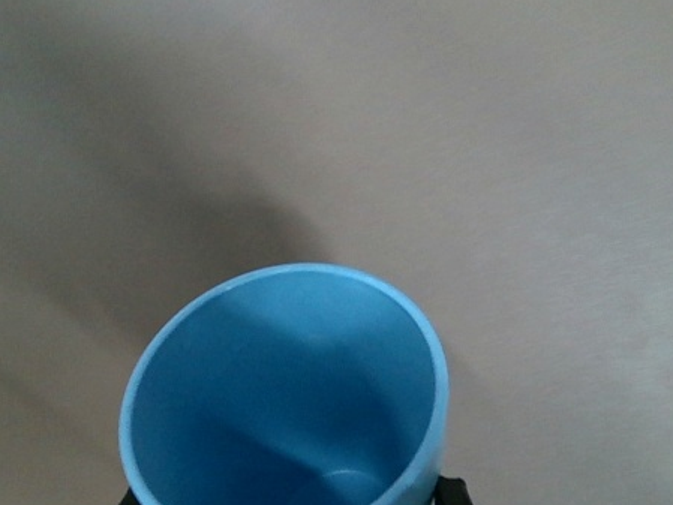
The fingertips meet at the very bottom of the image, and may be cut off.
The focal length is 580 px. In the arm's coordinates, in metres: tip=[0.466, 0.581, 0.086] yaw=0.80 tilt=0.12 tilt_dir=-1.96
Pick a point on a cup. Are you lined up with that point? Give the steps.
Cup: pixel (285, 403)
Where the gripper would land: (299, 498)
Offset right in the image ≈ -0.006 m
Offset up in the image ≈ 0.022 m
Image right, in the arm's axes = (cos(yaw), sin(yaw)) = (cos(0.80), sin(0.80)) = (0.697, 0.717)
Image up, in the arm's axes = (-sin(yaw), cos(yaw)) = (-0.717, 0.697)
Move = offset right × image right + offset up × image up = -0.006 × (0.697, 0.717) + 0.022 × (-0.717, 0.697) = (-0.020, 0.011) m
New position = tip + move = (0.466, 0.581) + (-0.020, 0.011) = (0.446, 0.592) m
Distance to move = √((-0.020)² + 0.011²) = 0.023 m
Lined up (within 0.02 m)? 0.023 ≥ 0.02, so no
